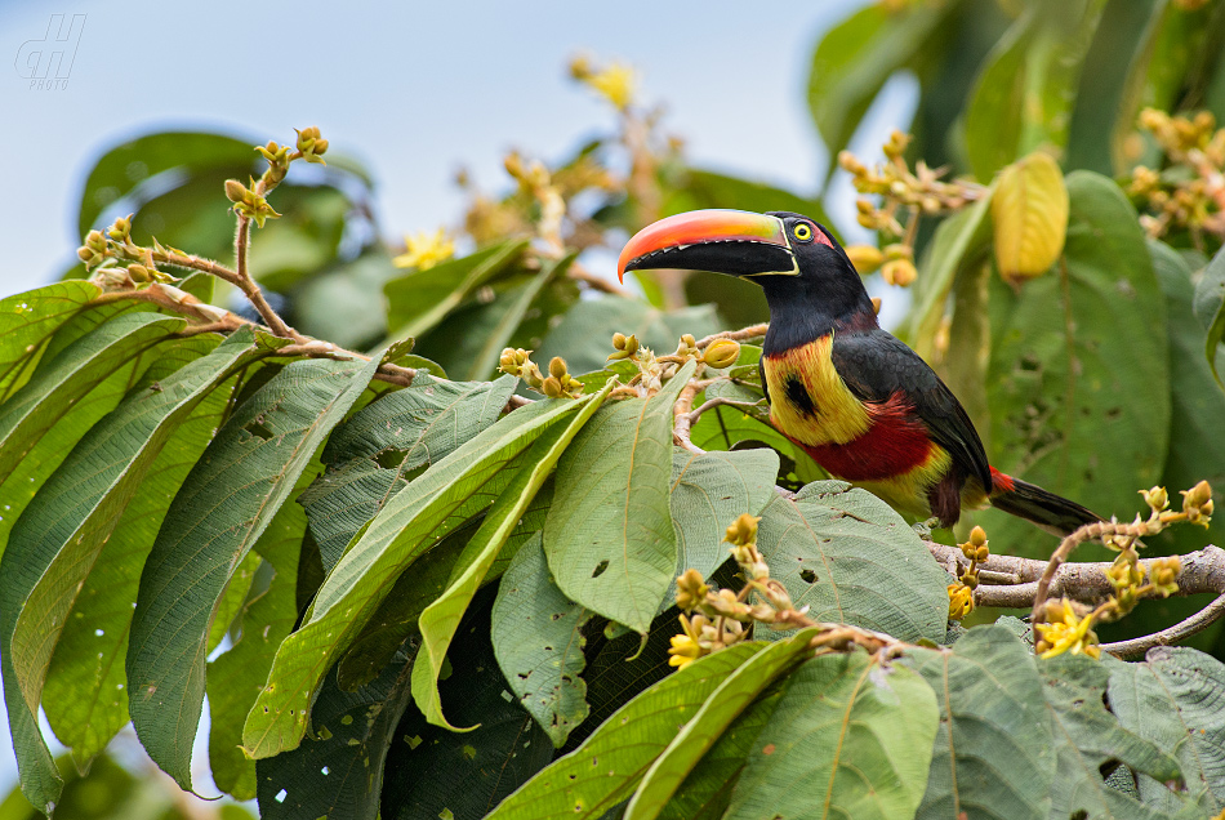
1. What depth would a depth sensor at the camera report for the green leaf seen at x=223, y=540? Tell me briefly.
It's about 0.889 metres away.
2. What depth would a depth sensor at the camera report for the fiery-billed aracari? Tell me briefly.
It's about 1.155 metres away.
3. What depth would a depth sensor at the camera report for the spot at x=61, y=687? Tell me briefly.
It's about 0.959 metres away.
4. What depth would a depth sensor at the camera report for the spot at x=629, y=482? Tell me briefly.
It's about 0.816 metres away.
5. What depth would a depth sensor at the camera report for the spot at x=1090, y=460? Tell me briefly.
It's about 1.221 metres away.
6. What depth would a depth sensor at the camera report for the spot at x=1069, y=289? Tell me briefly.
It's about 1.246 metres away.
